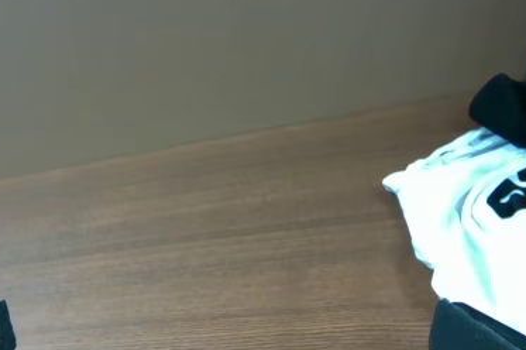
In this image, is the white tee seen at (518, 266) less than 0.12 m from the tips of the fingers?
no
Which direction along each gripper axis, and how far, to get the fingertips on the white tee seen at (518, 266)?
0.195 m right / 0.121 m down / 0.171 m forward
